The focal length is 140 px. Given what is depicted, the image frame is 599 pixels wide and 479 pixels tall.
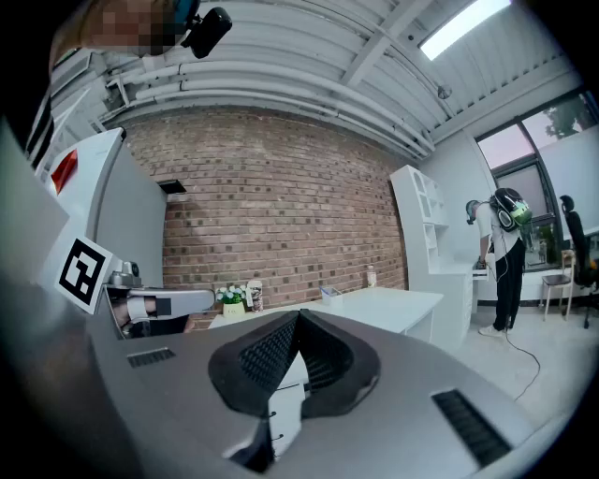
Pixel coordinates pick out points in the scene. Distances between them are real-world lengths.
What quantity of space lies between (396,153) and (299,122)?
1605 mm

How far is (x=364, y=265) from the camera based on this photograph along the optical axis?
1170 millimetres

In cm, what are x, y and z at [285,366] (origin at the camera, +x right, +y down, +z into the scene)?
(-1.1, 9.1, 8.2)

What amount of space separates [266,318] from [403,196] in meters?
1.747

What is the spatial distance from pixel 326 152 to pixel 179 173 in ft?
4.089

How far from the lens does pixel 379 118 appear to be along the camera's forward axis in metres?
1.249

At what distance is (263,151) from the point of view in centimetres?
100.3

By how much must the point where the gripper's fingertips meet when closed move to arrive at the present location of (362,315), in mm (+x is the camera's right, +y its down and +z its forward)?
(305, 311, 497)

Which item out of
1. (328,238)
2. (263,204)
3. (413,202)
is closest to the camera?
(263,204)

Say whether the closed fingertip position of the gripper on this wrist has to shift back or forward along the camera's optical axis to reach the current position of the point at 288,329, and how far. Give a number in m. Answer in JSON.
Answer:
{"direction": "back", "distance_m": 0.018}

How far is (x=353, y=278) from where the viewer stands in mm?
1111

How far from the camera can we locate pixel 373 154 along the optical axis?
1495 millimetres

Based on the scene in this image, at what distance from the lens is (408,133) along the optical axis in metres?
1.450

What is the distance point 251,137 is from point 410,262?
1.925 meters

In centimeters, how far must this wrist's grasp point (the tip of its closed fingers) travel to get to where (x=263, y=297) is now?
84.7

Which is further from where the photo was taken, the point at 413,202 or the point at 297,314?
the point at 413,202

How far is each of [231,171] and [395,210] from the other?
169.3 centimetres

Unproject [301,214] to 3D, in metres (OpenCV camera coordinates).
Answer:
(0.009, -0.189, 1.035)

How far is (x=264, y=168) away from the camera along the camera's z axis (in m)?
0.985

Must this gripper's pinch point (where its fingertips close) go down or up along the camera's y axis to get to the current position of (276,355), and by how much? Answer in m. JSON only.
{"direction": "down", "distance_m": 0.019}

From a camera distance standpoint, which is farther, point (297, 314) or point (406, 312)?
point (406, 312)

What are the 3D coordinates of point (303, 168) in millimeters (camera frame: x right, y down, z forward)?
(26, -593, 1102)

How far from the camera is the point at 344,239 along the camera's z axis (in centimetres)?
113.4

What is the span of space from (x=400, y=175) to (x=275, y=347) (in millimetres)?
1844

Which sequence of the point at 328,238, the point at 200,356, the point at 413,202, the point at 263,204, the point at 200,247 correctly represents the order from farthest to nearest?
the point at 413,202 > the point at 328,238 > the point at 263,204 > the point at 200,247 > the point at 200,356

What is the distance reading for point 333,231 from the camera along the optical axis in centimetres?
110.7

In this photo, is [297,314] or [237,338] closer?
[237,338]
